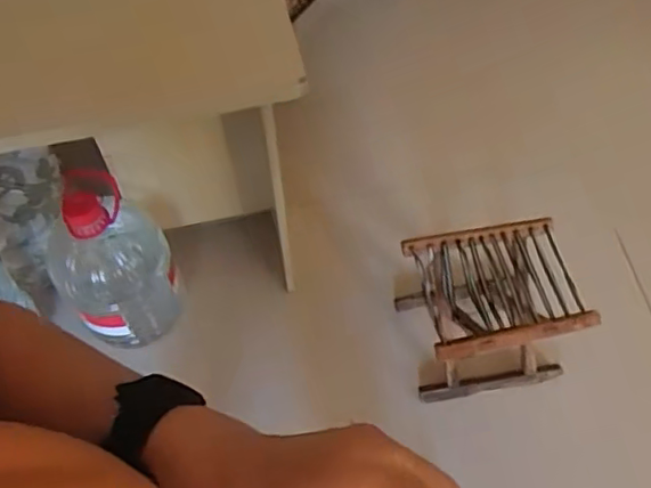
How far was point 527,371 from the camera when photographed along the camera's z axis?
1.458m

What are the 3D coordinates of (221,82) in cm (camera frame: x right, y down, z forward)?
(-15.9, -24.7, 105.1)

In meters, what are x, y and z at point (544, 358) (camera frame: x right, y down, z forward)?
(0.455, 0.239, 1.463)

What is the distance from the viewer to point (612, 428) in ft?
4.408

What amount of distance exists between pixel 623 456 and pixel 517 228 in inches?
18.39

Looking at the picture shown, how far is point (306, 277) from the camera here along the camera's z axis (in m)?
1.613

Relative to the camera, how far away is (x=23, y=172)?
1.499 metres

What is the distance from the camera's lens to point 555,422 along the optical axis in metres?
1.391

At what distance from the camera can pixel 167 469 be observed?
0.318m

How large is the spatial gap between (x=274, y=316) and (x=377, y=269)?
26.2 centimetres

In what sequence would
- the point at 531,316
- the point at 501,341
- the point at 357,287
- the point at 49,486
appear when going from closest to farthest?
1. the point at 49,486
2. the point at 501,341
3. the point at 531,316
4. the point at 357,287

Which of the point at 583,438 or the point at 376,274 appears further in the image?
the point at 376,274

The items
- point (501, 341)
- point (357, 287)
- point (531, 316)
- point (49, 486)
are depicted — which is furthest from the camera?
point (357, 287)

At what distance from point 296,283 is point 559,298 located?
0.578 m

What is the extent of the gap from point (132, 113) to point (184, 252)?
2.093 ft

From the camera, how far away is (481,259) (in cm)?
138.2

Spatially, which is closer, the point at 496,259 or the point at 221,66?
the point at 221,66

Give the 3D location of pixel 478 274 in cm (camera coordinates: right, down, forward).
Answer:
(31.0, 6.1, 142.0)

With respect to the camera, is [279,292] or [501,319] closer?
[501,319]

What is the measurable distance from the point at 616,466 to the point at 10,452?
1.295 m

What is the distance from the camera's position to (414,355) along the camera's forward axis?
1522 mm

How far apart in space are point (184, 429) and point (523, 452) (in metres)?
1.192

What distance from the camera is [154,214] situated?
1519mm
